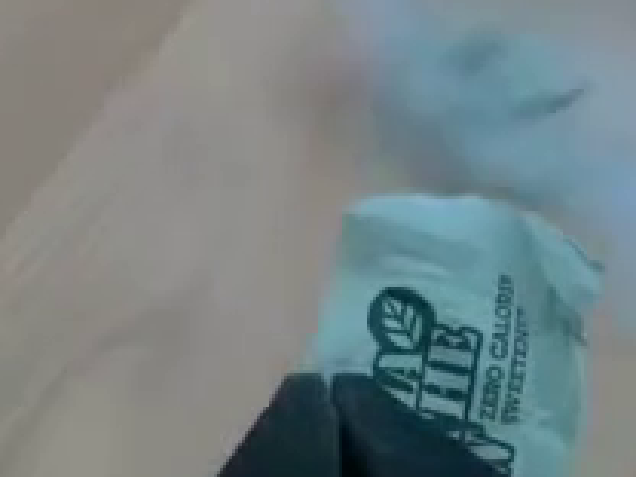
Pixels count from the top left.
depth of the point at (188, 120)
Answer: 23 centimeters
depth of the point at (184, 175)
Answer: 22 centimeters
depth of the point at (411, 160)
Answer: 24 centimeters
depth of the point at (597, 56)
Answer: 27 centimeters
